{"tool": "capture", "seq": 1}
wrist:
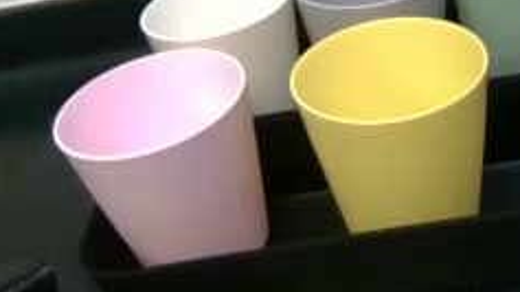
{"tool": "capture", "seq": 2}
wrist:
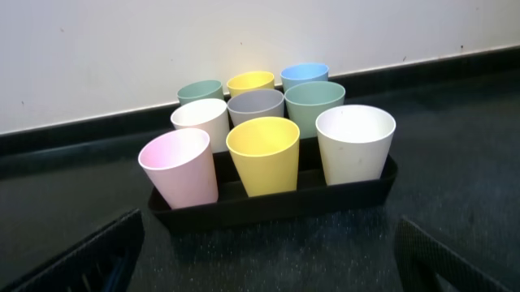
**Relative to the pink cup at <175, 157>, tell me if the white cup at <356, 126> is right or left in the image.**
right

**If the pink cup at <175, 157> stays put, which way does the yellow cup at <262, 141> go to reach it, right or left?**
left

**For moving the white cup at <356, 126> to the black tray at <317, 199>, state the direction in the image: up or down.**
down

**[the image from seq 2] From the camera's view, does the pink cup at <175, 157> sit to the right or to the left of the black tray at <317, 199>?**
left

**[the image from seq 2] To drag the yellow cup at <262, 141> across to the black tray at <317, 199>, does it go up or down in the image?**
down

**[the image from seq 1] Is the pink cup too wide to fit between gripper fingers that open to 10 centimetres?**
no

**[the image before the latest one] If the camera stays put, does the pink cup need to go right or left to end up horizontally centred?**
right

